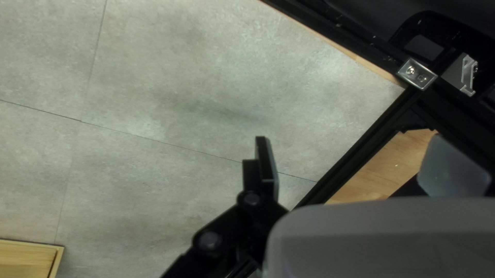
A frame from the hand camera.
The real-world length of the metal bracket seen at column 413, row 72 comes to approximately 3.4 cm.
